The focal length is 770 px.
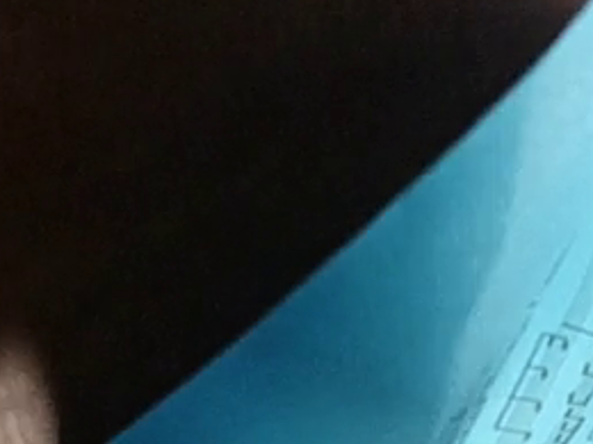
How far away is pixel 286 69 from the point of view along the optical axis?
10.8 centimetres

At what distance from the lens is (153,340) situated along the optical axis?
0.344ft

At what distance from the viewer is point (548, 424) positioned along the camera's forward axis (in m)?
0.188

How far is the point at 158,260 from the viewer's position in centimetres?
10.2

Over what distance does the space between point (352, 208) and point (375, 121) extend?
0.57 inches

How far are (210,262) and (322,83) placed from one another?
0.031m

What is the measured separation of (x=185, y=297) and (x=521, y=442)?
0.111m

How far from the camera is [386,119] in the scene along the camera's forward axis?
0.124 meters

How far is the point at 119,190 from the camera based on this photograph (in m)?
0.096

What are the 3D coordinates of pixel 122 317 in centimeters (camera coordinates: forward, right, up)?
(10.1, -2.3, -1.3)

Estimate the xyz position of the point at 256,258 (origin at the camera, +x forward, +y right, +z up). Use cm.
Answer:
(11.3, -0.6, -0.5)

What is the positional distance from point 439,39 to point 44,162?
7.1 centimetres

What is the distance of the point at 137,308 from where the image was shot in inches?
4.01

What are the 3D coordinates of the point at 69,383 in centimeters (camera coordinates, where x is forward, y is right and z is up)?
(9.8, -3.0, -2.2)

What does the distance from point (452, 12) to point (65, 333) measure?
8.3 cm

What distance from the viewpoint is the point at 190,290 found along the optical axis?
10.7cm

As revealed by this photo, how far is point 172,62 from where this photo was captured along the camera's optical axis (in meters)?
0.096
